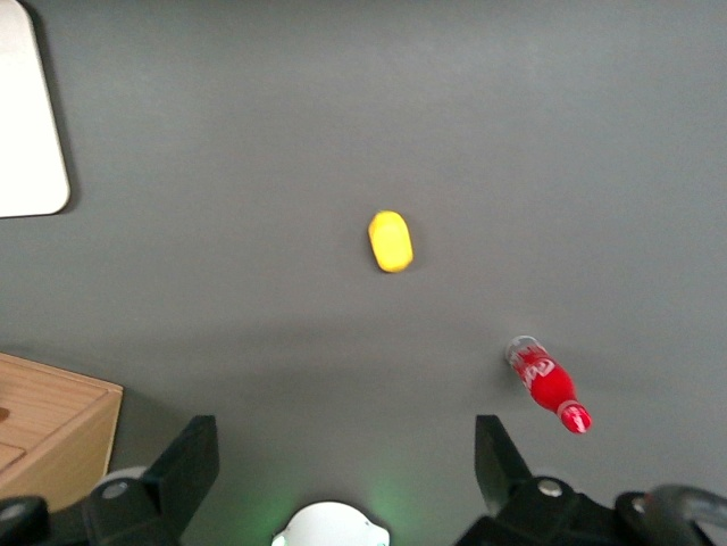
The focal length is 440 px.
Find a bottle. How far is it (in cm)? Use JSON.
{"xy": [549, 383], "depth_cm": 50.9}
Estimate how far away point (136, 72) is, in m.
0.553
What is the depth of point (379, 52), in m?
0.546
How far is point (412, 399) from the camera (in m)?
0.652
